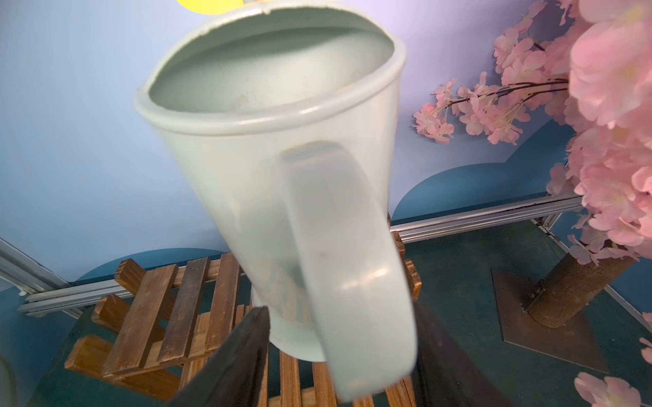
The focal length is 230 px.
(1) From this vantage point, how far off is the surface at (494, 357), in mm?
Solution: 408 mm
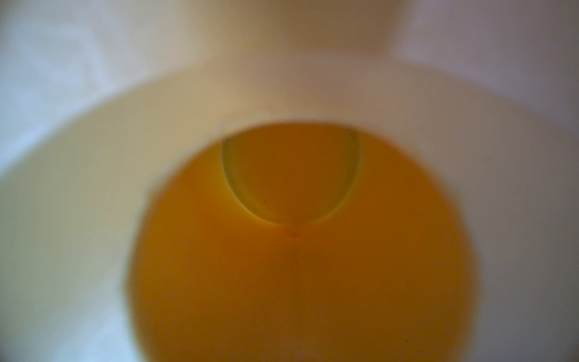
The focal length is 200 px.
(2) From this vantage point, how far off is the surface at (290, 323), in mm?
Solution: 101 mm
